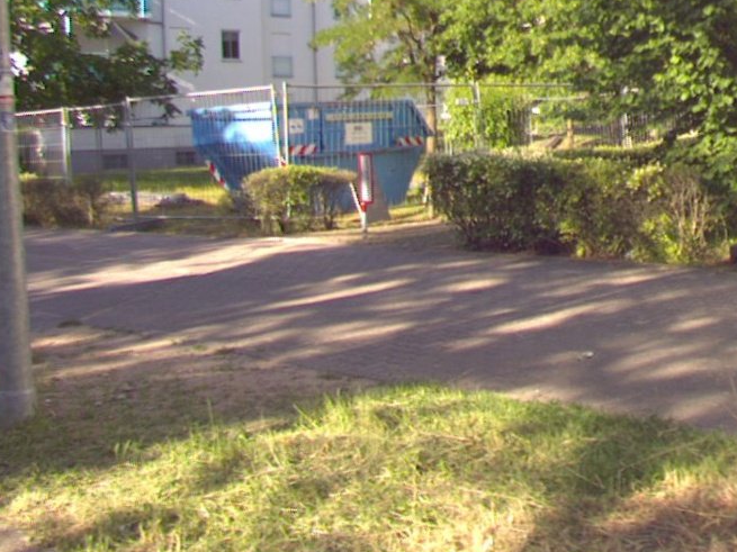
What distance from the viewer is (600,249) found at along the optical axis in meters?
10.7

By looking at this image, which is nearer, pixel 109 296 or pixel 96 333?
pixel 96 333

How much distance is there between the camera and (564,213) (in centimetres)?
1103

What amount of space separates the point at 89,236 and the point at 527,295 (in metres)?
11.0

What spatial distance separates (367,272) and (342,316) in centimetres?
230

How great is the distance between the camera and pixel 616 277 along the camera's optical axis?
30.9 ft

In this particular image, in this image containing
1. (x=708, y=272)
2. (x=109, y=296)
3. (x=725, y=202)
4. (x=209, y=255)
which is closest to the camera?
(x=708, y=272)

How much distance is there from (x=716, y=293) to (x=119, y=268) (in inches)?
292

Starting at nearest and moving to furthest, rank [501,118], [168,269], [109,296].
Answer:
[109,296] < [168,269] < [501,118]

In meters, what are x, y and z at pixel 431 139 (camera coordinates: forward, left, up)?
(20.02, -1.14, 2.34)

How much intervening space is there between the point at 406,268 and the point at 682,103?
3892 mm

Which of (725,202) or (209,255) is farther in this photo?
(209,255)

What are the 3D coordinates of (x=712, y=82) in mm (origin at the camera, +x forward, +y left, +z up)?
(10246, -3259, 1772)

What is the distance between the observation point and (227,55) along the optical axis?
176ft

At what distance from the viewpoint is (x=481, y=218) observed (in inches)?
467

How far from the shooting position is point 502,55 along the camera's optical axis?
104 ft

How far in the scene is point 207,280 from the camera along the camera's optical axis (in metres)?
11.8

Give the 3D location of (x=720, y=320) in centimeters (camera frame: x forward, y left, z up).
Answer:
(727, -234, -32)

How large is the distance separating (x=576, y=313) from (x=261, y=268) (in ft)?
16.6

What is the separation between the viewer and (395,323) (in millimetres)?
8482

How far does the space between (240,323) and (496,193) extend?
344cm

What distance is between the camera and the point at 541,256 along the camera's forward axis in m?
11.4

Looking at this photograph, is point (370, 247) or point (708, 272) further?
point (370, 247)
